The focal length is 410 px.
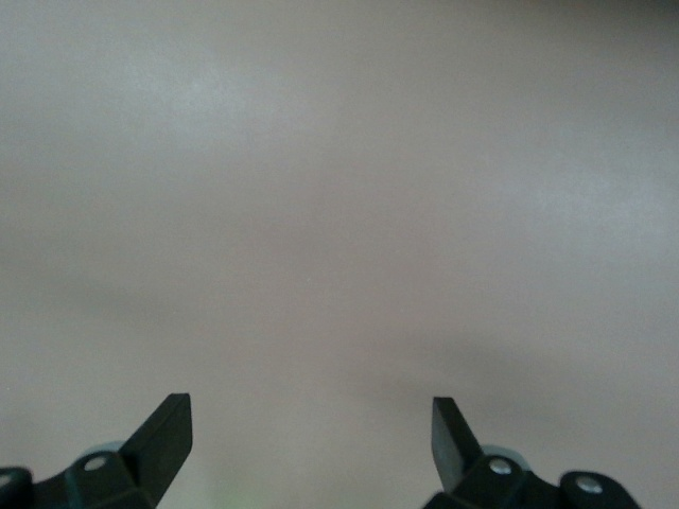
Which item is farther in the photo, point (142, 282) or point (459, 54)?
point (142, 282)

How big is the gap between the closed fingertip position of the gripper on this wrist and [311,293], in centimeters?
40.1

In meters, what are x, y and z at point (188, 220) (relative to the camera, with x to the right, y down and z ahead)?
(-0.208, -0.049, 0.553)

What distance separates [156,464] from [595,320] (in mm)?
590

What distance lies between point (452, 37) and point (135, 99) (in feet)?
1.364

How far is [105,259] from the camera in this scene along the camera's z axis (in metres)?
0.564

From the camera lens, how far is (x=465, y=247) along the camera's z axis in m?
0.549

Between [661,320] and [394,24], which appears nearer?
[394,24]

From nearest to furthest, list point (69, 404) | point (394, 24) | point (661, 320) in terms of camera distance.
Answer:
point (394, 24)
point (661, 320)
point (69, 404)

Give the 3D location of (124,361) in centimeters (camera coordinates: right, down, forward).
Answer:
(-31.2, 15.0, 58.4)

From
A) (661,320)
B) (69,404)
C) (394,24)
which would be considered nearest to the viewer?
(394,24)

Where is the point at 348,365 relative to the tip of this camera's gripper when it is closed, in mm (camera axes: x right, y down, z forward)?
(20, 94, 412)

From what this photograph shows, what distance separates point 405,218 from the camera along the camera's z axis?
1.791ft

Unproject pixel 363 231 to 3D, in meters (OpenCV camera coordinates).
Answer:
(0.028, -0.033, 0.550)

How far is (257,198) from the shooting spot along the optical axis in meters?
0.547

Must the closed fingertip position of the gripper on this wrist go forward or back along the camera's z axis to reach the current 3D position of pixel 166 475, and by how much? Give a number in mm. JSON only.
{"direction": "back", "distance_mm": 37}

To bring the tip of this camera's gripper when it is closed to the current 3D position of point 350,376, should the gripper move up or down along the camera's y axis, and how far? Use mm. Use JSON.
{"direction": "down", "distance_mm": 111}

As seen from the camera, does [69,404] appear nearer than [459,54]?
No

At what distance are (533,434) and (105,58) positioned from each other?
0.772 metres

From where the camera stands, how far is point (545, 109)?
1.710 ft

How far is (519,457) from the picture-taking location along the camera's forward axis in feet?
1.936

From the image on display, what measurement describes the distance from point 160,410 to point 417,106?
0.487 meters

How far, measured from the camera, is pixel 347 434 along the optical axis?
23.25 inches

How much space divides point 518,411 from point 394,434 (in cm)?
17.8

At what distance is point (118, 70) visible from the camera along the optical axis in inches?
20.80

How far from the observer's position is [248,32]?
518 mm

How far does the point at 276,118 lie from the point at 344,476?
516mm
